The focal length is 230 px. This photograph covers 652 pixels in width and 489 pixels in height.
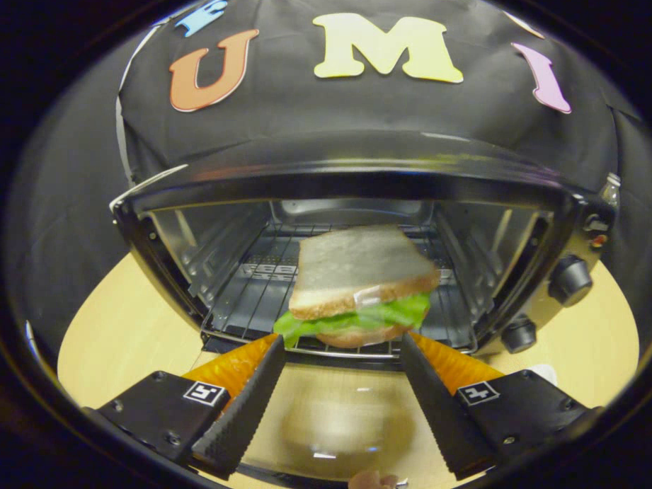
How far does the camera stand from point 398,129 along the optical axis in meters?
0.436

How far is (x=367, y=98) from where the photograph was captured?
0.407 meters

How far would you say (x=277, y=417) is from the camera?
0.135m

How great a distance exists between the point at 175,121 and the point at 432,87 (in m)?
0.599

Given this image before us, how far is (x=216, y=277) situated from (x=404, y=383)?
213mm

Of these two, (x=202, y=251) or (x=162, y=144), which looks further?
(x=162, y=144)

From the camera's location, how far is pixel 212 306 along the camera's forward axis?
19.9cm

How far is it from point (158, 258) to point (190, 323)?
79 mm

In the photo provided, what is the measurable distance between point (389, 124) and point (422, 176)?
45.6 cm

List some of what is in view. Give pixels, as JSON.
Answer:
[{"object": "sandwich", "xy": [359, 288]}]

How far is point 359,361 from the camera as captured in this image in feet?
0.556

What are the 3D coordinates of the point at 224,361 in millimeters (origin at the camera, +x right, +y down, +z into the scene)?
(-60, 75, 107)

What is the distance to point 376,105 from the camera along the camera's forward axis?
1.355ft

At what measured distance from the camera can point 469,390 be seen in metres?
0.062

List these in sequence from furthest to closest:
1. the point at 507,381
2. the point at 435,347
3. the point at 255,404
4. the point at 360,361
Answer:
the point at 360,361
the point at 435,347
the point at 255,404
the point at 507,381

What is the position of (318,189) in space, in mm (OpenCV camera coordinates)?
(-3, -26, 94)

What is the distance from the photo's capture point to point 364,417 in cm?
13.2

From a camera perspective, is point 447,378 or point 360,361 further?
point 360,361
